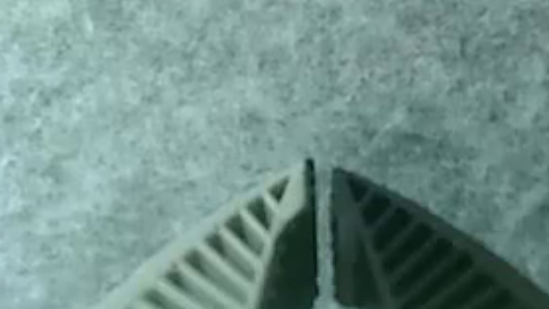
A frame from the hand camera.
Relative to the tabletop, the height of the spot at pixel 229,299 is 47 mm.
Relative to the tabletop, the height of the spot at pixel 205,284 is 44 mm.
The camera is 152 mm above the tabletop.
